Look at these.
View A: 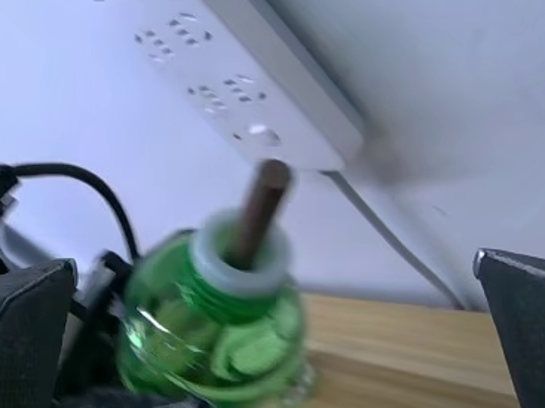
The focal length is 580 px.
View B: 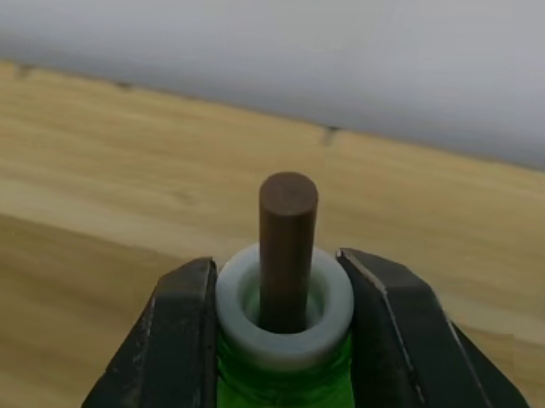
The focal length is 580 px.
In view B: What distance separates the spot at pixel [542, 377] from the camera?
Looking through the camera, the spot at pixel [542, 377] is about 0.158 metres away.

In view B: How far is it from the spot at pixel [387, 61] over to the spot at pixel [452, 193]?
Measured point to point, the spot at pixel [387, 61] and the spot at pixel [452, 193] are 0.069 metres apart.

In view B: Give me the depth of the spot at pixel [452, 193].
From the lens, the spot at pixel [452, 193] is about 0.194 metres away.

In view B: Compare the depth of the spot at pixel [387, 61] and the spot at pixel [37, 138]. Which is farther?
Of the spot at pixel [387, 61] and the spot at pixel [37, 138], the one farther from the camera is the spot at pixel [387, 61].

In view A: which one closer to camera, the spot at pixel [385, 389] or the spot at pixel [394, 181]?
Depth-wise, of the spot at pixel [385, 389] and the spot at pixel [394, 181], the nearer is the spot at pixel [394, 181].

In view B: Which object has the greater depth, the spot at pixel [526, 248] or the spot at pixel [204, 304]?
Comparing the spot at pixel [526, 248] with the spot at pixel [204, 304], the object at greater depth is the spot at pixel [526, 248].

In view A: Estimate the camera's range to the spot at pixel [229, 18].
The distance between the lens and the spot at pixel [229, 18] is 0.260 metres.

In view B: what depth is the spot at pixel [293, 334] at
The spot at pixel [293, 334] appears at a camera distance of 0.081 metres.

